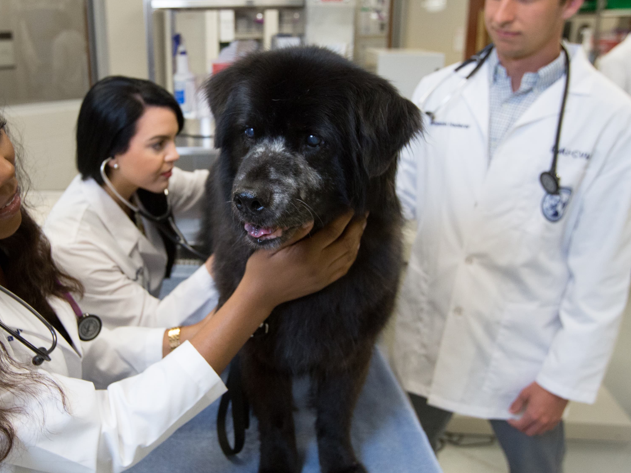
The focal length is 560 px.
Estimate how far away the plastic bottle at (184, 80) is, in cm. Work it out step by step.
Endpoints: (181, 41), (186, 118)
True size ≈ 39.0 cm
Apparent size = sqrt((186 - 181)^2 + (118 - 41)^2) = 77 px
Depth = focal length * true size / apparent size = 560 * 39.0 / 77 = 283.6 cm
